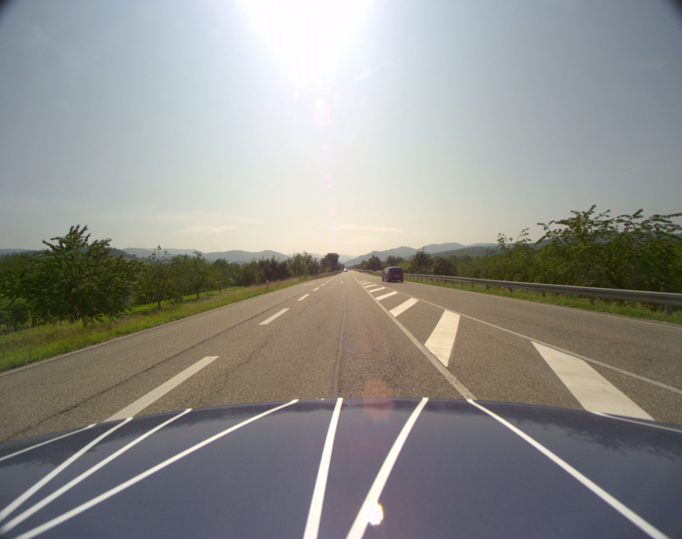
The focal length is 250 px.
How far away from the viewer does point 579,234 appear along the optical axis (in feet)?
51.5

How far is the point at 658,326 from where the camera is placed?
6.54 m

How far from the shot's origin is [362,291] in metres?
17.6

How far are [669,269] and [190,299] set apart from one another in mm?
46967

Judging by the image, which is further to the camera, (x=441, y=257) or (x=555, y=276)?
(x=441, y=257)

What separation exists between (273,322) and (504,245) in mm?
24546

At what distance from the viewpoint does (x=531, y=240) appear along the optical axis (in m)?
23.2

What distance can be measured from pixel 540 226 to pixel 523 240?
3895 mm

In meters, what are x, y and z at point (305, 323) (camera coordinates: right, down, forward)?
(-1.15, 1.74, 8.12)

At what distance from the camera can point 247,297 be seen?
1677 cm

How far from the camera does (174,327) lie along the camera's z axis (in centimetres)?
882

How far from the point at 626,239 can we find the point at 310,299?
1857 cm

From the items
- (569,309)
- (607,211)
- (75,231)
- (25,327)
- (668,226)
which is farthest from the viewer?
(25,327)

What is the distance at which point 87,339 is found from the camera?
6.66 metres

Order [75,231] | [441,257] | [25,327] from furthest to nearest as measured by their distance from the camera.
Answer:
1. [441,257]
2. [25,327]
3. [75,231]

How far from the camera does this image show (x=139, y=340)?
23.5 feet

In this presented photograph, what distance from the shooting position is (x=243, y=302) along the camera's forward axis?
15.0 metres

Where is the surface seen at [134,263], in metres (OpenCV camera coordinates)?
(-16.97, -0.47, 20.61)

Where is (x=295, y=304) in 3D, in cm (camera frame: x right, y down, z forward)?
(-227, 177, 1262)

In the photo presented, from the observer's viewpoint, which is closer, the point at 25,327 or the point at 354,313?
the point at 354,313

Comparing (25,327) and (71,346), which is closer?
(71,346)

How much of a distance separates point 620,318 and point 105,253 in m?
27.9

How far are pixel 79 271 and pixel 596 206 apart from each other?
3357 centimetres
